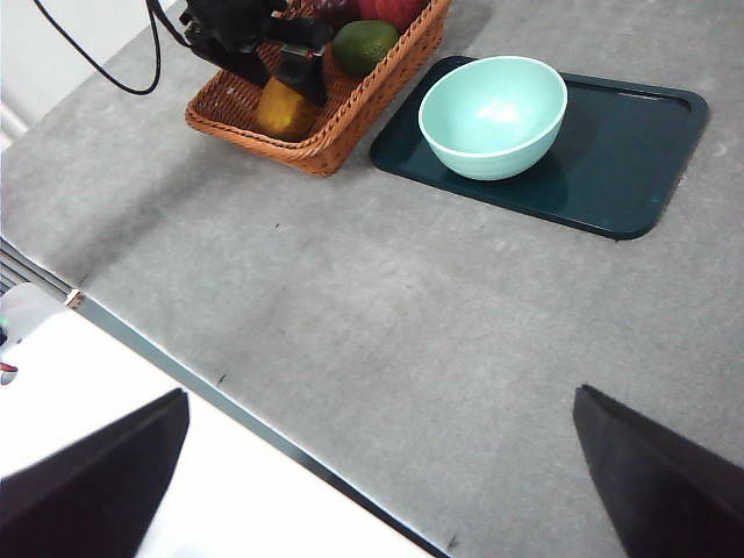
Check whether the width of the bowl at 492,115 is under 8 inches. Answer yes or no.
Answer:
Yes.
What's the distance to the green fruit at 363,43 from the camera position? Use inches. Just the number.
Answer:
21.0
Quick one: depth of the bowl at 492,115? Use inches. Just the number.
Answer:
19.0
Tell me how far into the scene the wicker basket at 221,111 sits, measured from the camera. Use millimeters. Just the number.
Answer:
573
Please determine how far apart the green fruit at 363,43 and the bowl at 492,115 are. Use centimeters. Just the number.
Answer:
15.8
